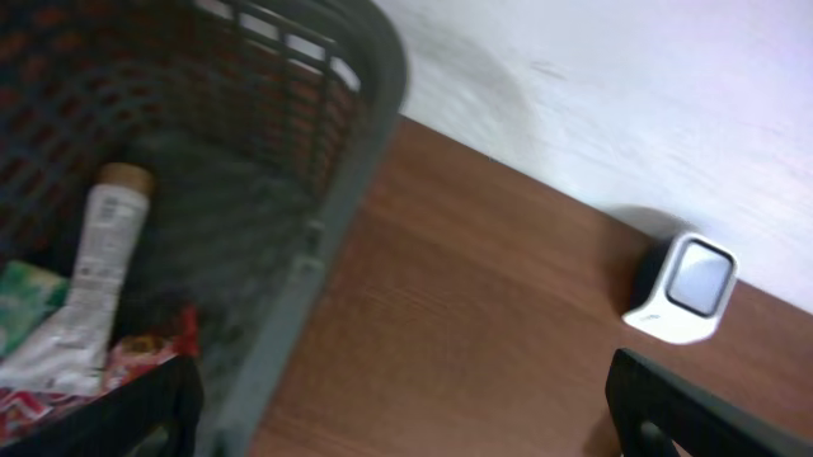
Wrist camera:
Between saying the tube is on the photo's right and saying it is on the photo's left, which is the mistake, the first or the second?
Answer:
the first
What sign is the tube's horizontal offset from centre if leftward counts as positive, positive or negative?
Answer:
positive
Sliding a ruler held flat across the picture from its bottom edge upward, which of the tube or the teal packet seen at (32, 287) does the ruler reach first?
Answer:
the tube
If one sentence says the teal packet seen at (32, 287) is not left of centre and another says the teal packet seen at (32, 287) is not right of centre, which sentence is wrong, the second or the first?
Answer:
the first
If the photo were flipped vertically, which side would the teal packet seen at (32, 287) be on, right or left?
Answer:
left
